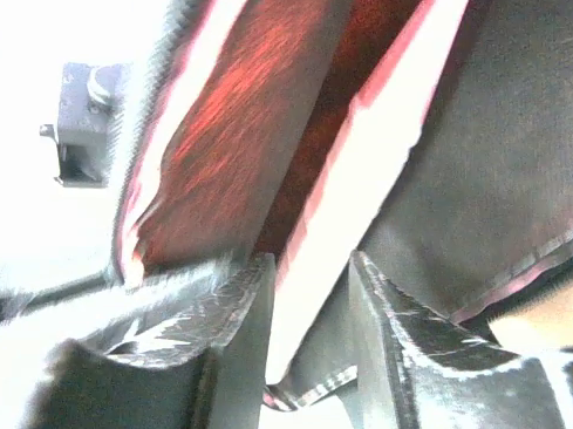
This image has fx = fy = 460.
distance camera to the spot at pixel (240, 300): 10.2 centimetres
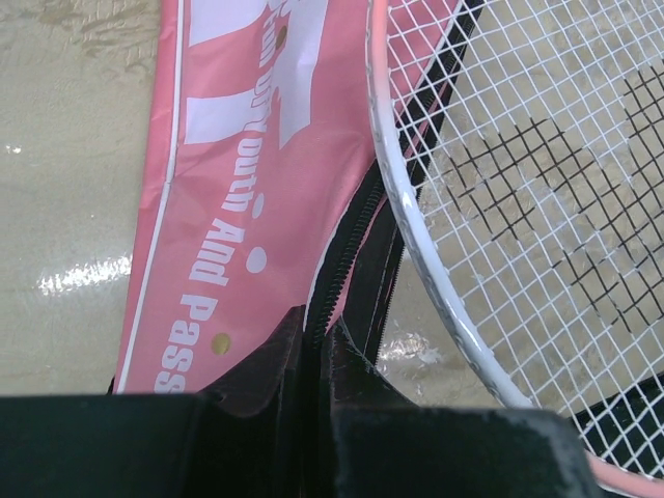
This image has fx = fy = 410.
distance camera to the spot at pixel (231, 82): 22.9 centimetres
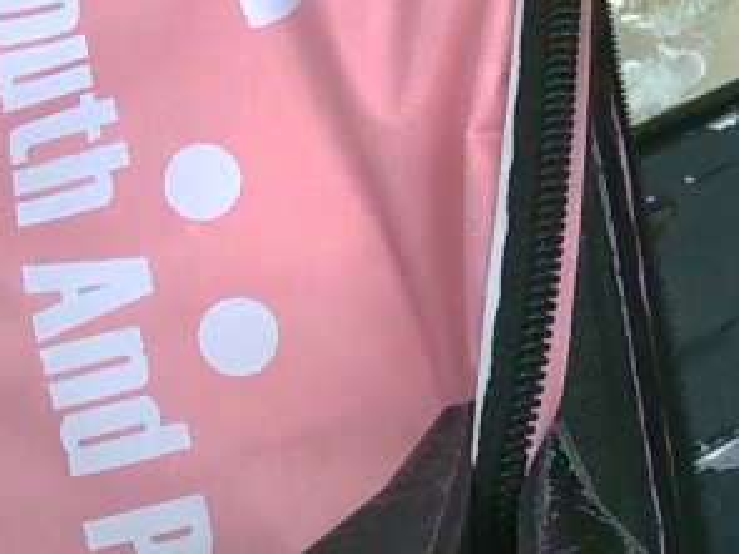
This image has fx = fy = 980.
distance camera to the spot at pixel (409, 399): 17.2 centimetres
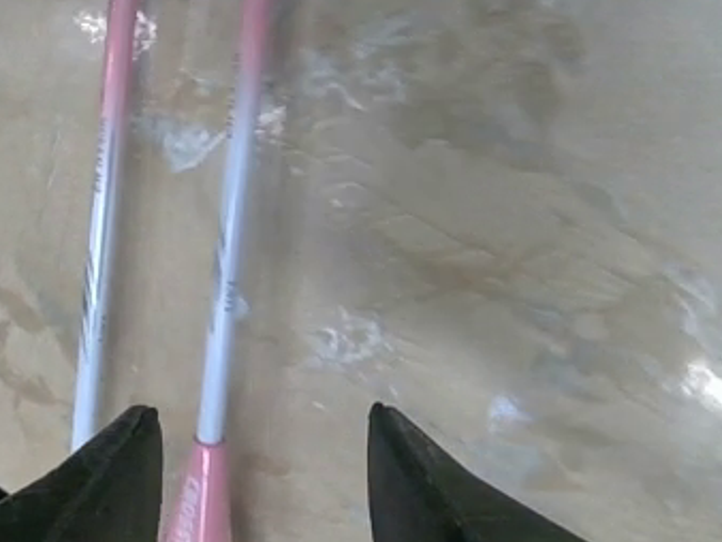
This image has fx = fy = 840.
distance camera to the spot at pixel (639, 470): 21.5 centimetres
